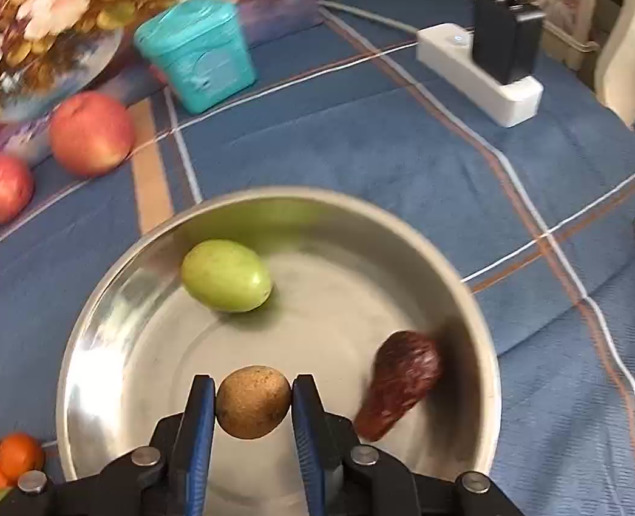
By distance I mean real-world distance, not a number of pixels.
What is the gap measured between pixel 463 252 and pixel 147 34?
288 millimetres

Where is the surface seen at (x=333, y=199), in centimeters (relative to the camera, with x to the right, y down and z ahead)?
(0.9, -3.2, 20.3)

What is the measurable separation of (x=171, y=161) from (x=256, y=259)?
5.27 inches

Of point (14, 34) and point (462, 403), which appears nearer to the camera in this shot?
point (462, 403)

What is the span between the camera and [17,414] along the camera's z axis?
0.634 feet

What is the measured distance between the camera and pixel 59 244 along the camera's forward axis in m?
0.25

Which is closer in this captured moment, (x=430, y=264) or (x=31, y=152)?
(x=430, y=264)

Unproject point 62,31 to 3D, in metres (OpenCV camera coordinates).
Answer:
(-0.227, -0.227, 0.245)

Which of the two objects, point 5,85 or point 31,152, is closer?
point 5,85

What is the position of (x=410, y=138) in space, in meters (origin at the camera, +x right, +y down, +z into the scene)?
(0.068, -0.084, 0.249)

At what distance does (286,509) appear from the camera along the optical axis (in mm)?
159

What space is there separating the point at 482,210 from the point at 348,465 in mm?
192

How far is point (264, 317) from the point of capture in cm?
21.0

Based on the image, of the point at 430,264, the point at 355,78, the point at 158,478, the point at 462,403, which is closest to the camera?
the point at 158,478

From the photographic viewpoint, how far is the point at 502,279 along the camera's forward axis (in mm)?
201

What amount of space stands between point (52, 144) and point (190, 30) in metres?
0.15

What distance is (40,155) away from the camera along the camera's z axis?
319 millimetres

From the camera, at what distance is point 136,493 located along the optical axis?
55 mm

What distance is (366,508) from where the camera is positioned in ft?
0.21

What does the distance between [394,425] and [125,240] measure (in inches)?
8.41

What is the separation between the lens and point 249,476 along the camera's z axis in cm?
16.9

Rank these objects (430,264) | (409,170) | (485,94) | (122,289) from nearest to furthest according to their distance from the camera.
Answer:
(430,264), (122,289), (409,170), (485,94)

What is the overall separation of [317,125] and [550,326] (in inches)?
8.18
